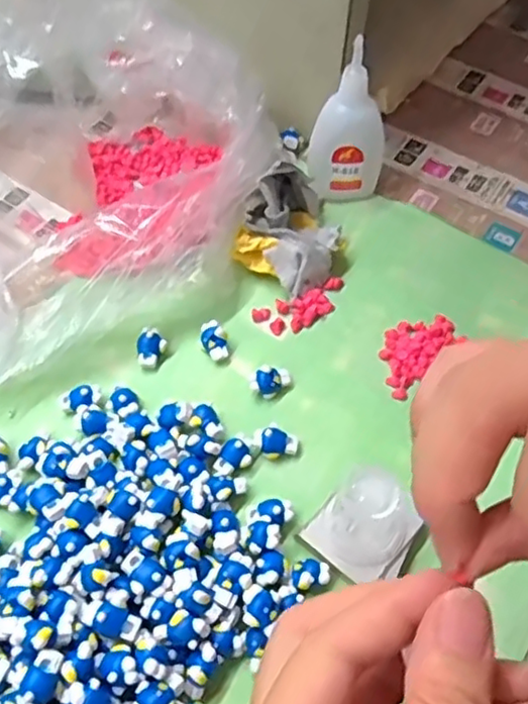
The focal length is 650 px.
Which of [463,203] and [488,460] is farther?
[463,203]

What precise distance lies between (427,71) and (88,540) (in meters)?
0.403

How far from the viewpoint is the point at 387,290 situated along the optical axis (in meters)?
0.382

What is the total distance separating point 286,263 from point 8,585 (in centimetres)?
21.6

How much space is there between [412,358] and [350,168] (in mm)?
131

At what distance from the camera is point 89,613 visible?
0.862 feet

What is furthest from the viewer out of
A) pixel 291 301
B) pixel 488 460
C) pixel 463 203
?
pixel 463 203

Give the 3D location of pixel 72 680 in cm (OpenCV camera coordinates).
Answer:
(-7.3, 12.5, 24.4)

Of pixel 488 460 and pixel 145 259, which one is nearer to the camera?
pixel 488 460

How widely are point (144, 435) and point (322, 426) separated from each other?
90 mm

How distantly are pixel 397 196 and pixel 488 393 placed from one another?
0.300 m

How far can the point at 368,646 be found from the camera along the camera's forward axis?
0.529ft

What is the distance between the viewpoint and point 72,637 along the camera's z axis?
25.8cm

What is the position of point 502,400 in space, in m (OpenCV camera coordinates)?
(0.056, 0.011, 0.152)

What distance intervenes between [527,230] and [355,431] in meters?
0.179

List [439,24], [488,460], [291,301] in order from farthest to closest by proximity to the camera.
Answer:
[439,24] → [291,301] → [488,460]

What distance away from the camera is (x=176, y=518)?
294 mm

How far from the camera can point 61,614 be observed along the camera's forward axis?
0.854 ft

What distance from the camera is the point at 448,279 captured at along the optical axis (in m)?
0.387

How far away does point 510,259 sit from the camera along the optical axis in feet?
1.287

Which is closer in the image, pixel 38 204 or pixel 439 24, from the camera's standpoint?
pixel 38 204

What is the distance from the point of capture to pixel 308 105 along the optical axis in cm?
43.7

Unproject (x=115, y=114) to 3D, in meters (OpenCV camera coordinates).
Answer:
(-0.101, -0.161, 0.452)
